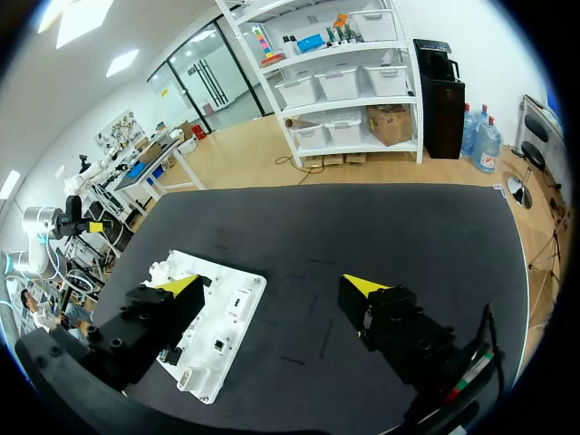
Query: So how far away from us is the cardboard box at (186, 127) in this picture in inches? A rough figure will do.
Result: 129 in
